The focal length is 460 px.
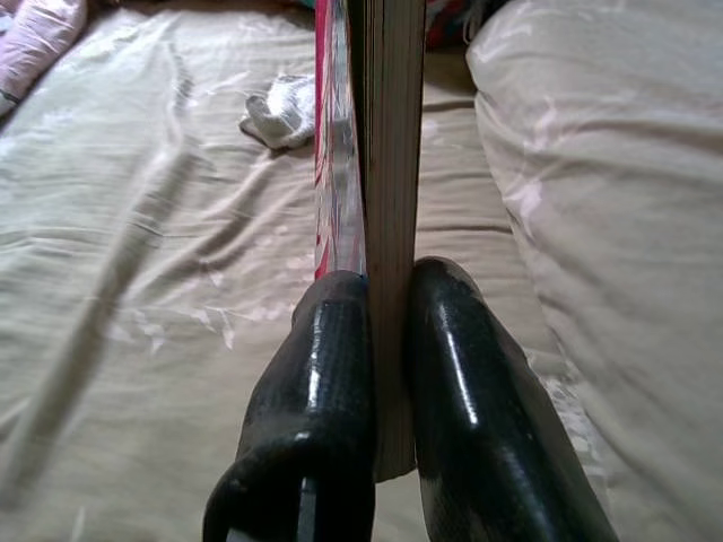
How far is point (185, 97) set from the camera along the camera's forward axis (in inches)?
25.96

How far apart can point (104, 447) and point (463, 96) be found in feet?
1.762

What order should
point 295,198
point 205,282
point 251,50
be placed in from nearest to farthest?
point 205,282 < point 295,198 < point 251,50

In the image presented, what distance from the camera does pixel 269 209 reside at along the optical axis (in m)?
0.480

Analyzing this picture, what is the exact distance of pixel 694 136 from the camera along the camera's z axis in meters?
0.307

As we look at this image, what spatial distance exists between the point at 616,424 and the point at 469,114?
0.415 m

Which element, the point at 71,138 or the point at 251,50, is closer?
the point at 71,138

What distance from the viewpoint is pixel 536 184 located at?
0.363 meters

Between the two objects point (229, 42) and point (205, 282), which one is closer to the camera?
point (205, 282)

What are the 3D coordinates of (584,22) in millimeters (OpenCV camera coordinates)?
(232, -248, 456)

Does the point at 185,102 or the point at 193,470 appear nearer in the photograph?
the point at 193,470

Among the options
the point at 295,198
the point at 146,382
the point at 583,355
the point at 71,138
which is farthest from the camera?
the point at 71,138

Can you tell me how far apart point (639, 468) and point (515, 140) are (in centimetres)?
28.0

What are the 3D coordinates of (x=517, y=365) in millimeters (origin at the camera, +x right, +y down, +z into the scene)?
(24, 15, 67)

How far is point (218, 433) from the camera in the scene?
310mm

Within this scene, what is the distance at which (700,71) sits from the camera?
35.9 centimetres

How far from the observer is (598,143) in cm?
33.3

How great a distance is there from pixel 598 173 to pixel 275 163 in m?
0.351

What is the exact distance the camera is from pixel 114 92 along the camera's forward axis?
691 millimetres

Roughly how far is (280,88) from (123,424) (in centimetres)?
49.2

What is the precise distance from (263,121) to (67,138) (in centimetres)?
28.4

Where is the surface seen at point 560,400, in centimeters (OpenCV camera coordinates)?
(13.4, 8.9, 29.6)

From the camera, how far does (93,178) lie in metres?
0.539
